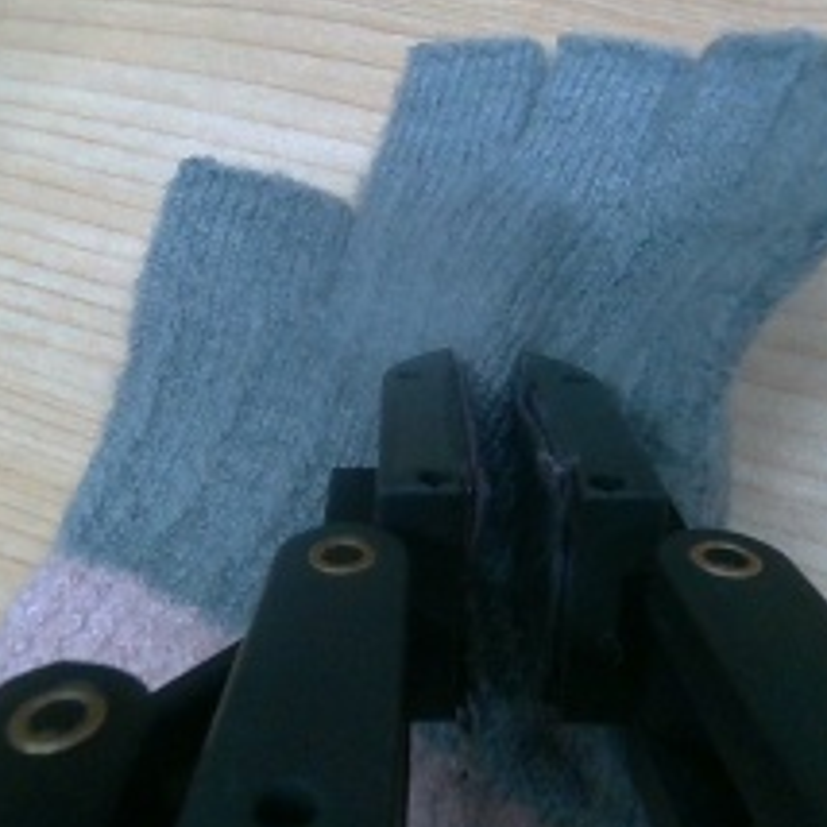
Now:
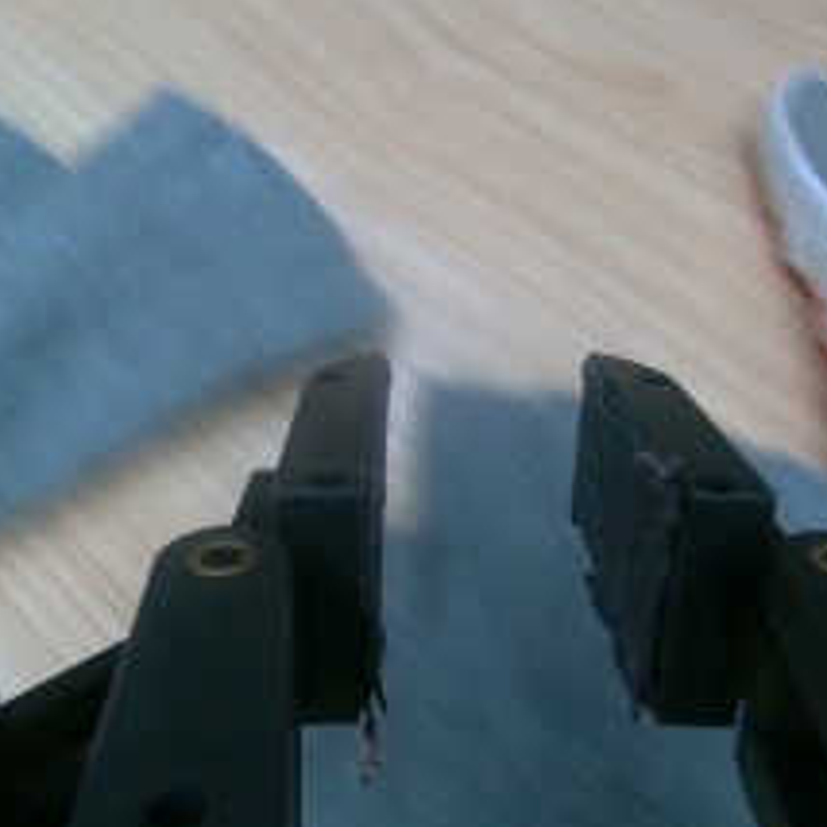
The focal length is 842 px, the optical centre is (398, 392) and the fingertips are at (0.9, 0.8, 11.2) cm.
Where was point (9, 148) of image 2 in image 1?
[260, 202]
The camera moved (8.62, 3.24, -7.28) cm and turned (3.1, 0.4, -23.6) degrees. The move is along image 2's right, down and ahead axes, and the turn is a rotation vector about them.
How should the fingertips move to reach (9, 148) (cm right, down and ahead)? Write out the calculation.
Match in image 1: (260, 202)
Lens distortion: small
With the camera's turn undone = (260, 202) rotated by (-3.1, -0.4, 23.6) degrees = (333, 208)
Parallax in x = 333 - 9 = 324 px
Pixels from centre = 333 - 398 = -65 px
Depth = (focal length * move right - pixels from centre * move ahead) / parallax = (842 * 8.62 - (-65) * (-7.28)) / 324 = (7258.04 - 473.2) / 324 = 6784.84 / 324 = 20.9 cm
Right of the camera = (x - centre x) * depth / focal length = (9 - 398) * 20.9 / 842 = -9.7 cm
Down from the camera = (y - centre y) * depth / focal length = (148 - 392) * 20.9 / 842 = -6.1 cm
From the fingertips = (right, down, depth) - fingertips = (-9.7, -6.1, 20.9) - (0.9, 0.8, 11.2) = (-10.6, -6.9, 9.7) cm
Between the fingers? no
